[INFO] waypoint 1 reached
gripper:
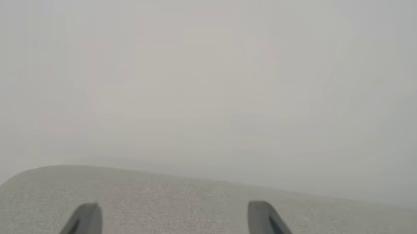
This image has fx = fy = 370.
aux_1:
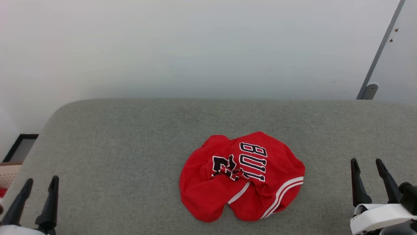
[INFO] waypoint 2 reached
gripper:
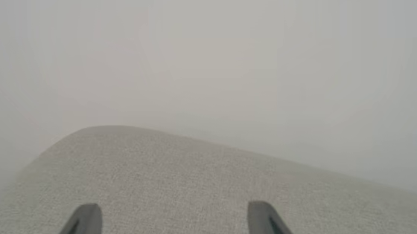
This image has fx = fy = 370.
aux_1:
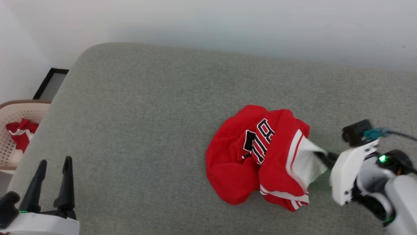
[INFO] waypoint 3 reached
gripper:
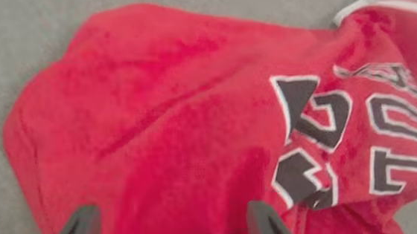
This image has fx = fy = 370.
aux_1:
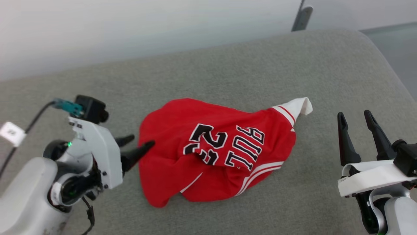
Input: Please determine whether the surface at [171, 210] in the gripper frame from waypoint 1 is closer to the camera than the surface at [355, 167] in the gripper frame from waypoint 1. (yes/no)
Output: yes
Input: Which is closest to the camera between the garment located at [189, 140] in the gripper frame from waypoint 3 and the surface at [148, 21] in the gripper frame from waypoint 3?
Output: the garment located at [189, 140] in the gripper frame from waypoint 3
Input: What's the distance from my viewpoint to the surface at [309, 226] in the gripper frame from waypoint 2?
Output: roughly 35.0 cm
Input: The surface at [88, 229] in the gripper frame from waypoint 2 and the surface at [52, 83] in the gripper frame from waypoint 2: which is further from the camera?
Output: the surface at [52, 83] in the gripper frame from waypoint 2
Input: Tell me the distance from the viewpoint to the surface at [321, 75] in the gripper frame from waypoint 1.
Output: roughly 65.5 cm
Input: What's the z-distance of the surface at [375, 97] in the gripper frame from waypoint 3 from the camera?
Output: roughly 23.3 cm
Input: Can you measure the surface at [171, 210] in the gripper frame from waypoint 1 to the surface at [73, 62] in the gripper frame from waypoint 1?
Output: roughly 33.9 cm
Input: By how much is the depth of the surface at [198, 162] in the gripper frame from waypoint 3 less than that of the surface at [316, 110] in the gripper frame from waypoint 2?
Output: 47.0 cm
